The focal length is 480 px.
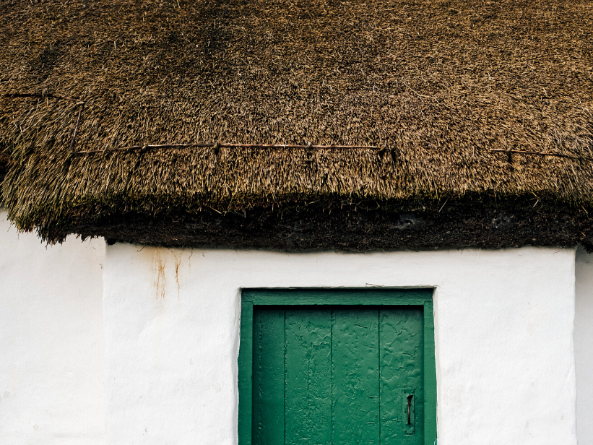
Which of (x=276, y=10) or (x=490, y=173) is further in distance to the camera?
(x=276, y=10)

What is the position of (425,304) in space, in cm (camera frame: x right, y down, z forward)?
(75, 48, 276)

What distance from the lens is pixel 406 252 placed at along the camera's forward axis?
107 inches

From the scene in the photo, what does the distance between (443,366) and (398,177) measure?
3.56 feet

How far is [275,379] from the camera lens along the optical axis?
2.87 meters

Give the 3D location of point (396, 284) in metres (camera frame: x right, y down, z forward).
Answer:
(0.57, 0.35, 2.71)

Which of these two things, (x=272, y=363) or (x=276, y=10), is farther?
(x=276, y=10)

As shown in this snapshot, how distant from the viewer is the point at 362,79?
298cm

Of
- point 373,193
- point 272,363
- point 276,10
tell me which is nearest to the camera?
point 373,193

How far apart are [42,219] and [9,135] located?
592 mm

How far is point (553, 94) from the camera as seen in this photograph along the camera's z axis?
9.39 feet

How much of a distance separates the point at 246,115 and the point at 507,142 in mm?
1446

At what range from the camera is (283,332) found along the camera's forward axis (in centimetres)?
288

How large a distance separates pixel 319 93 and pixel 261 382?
5.72 feet

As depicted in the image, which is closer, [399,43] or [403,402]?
[403,402]

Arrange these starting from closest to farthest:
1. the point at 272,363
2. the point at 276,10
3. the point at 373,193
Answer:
the point at 373,193 → the point at 272,363 → the point at 276,10

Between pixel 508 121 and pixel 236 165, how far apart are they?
1.55m

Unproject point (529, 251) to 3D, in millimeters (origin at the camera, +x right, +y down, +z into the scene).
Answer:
(1328, 163, 2653)

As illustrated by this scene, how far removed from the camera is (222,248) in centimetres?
278

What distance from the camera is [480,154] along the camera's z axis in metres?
2.51

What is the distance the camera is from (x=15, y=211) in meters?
2.58

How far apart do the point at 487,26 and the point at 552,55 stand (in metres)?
0.55

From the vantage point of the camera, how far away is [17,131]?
2.78 meters
